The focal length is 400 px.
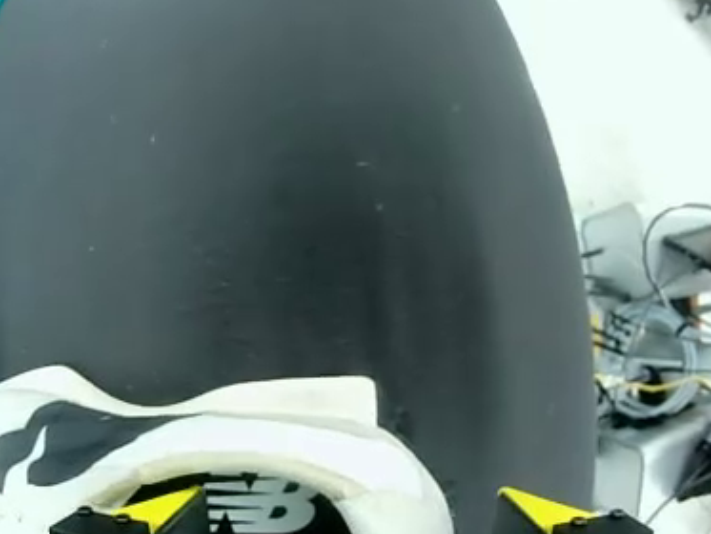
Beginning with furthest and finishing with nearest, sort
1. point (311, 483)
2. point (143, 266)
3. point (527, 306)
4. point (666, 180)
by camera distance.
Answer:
point (666, 180) → point (527, 306) → point (143, 266) → point (311, 483)

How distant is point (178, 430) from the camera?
0.332ft

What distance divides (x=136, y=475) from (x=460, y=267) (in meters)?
0.166

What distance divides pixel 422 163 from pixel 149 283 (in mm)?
147

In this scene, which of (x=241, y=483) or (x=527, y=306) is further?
(x=527, y=306)

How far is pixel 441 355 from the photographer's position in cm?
18.8

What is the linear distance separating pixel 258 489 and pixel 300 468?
54mm

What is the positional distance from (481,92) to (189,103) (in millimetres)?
162

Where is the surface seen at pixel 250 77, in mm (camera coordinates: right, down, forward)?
(-56, -106, 199)

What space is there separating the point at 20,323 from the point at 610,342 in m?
1.101

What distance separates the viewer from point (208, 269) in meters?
0.181

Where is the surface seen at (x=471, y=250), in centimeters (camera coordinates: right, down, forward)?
(5.8, -0.9, 19.8)

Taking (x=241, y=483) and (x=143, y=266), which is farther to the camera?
(x=143, y=266)

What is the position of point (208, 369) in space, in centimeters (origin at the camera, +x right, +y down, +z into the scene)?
(-6.8, 4.5, 17.3)

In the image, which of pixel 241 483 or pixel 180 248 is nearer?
pixel 241 483

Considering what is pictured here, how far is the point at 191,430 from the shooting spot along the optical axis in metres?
0.102

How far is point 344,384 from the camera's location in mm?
174

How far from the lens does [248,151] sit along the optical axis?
0.192m

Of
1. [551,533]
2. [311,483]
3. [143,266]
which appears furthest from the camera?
[143,266]

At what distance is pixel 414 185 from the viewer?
200 millimetres

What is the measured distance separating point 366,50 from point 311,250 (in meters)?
0.125

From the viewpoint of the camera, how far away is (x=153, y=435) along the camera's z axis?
9.9cm

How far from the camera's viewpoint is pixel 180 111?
0.192 meters
